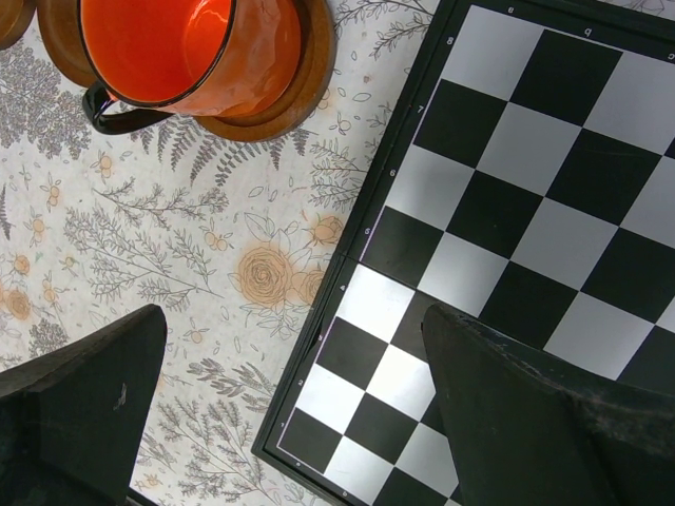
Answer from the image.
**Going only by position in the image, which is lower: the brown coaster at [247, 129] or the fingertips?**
The fingertips

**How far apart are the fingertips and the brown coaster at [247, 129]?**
17.1 cm

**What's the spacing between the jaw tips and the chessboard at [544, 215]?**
15.1 cm

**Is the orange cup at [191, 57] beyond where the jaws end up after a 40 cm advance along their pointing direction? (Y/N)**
N

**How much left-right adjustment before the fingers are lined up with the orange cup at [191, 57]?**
Left: 6.5 cm

